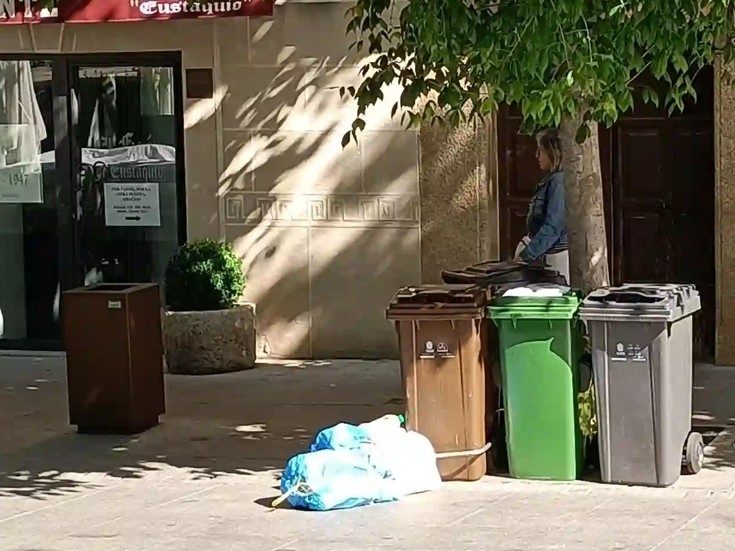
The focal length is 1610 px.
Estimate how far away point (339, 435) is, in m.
8.41
